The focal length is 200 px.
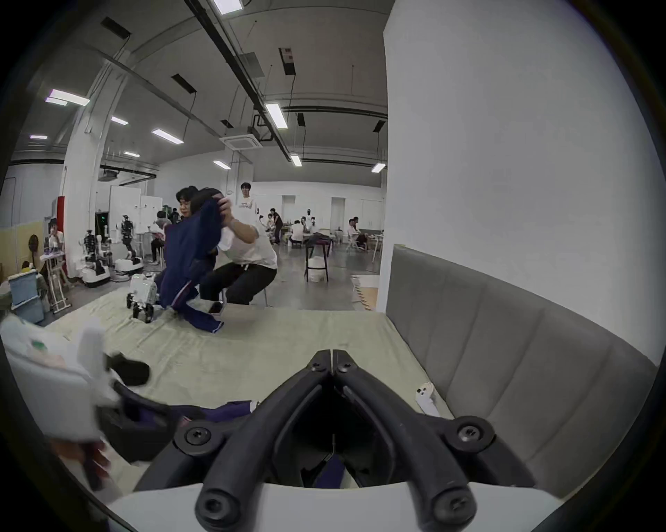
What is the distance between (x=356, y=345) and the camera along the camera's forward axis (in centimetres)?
73.4

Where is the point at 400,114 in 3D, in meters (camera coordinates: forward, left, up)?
(0.994, -0.439, 0.994)

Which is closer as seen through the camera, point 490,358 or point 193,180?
point 490,358

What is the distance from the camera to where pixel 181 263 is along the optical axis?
2.390ft

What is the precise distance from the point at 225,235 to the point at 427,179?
1.172 m

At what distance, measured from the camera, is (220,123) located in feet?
19.074

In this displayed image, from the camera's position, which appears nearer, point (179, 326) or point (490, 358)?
point (490, 358)

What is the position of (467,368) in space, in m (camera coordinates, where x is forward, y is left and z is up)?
(0.369, -0.331, -0.251)

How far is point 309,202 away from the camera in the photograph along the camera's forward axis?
807.4 centimetres

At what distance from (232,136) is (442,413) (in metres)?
6.241

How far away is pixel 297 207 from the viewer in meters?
8.026

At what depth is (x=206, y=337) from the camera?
0.658m

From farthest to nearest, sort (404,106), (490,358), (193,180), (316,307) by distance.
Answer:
(193,180) → (316,307) → (404,106) → (490,358)

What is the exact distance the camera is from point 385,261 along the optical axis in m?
1.383

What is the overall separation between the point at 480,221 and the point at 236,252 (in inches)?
51.98

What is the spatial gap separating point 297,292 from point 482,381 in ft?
8.790

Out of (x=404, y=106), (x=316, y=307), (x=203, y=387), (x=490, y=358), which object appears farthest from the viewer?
(x=316, y=307)

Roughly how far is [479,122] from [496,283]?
457 millimetres

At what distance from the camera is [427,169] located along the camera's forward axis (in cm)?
74.1

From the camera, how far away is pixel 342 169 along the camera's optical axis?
800.0 cm

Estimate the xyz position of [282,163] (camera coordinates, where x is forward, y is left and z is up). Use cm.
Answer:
(776.0, 224.0, 453.6)

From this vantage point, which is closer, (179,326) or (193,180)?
(179,326)

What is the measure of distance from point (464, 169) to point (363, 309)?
189.5cm
